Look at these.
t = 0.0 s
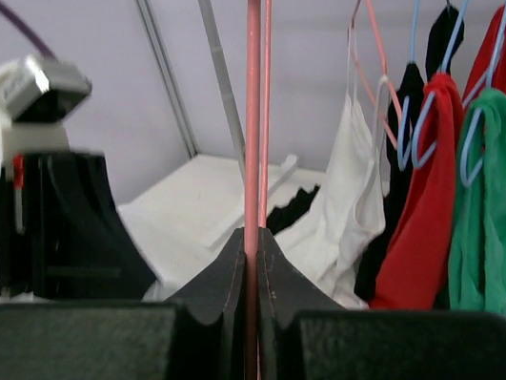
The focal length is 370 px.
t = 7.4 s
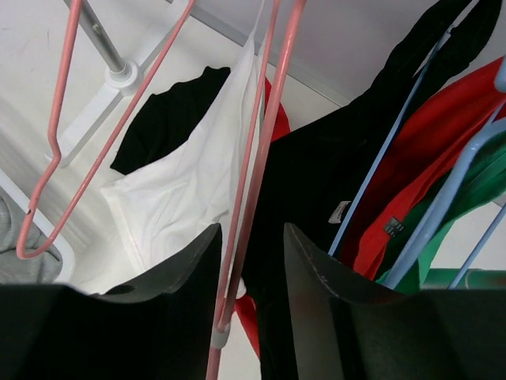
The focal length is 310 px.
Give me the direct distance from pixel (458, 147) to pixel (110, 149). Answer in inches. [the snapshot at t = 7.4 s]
19.1

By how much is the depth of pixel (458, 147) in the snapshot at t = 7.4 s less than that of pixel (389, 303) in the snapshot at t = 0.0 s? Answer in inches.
8.6

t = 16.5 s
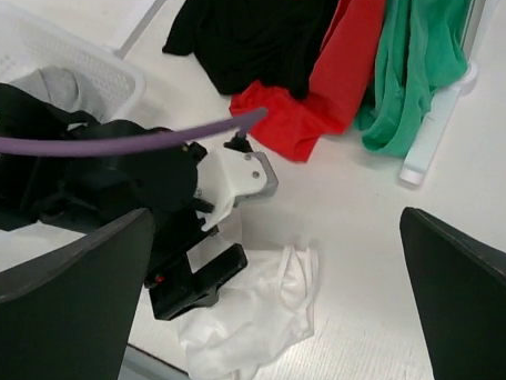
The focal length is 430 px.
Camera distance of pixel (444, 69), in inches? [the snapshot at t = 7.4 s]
8.3

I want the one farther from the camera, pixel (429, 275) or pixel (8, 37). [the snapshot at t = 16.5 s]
pixel (8, 37)

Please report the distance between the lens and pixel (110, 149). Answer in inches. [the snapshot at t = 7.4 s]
20.1

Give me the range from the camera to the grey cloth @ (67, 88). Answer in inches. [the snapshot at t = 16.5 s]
23.8

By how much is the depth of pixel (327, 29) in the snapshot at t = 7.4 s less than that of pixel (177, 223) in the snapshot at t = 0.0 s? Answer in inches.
15.3

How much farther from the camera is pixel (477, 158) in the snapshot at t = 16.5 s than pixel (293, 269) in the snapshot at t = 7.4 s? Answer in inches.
16.4

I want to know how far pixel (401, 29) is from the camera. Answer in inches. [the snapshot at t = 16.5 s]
14.9

